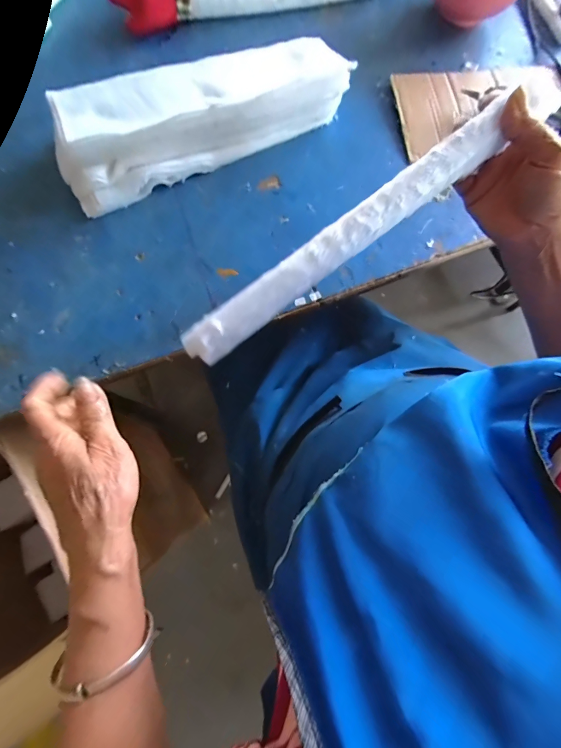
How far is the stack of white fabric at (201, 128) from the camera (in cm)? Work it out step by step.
Edge pixels: (55, 155), (348, 88)
True span: about 37.1 cm
Span in pixels = sqrt((348 - 55)^2 + (155 - 88)^2) = 301 px
Focal length: about 320 px
Depth = focal length * true span / span in pixels = 320 * 37.1 / 301 = 39.4 cm
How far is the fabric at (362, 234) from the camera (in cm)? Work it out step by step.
Edge pixels: (190, 356), (499, 122)
True span: about 30.3 cm
Span in pixels = sqrt((499 - 190)^2 + (356 - 122)^2) = 388 px
Depth = focal length * true span / span in pixels = 320 * 30.3 / 388 = 25.0 cm
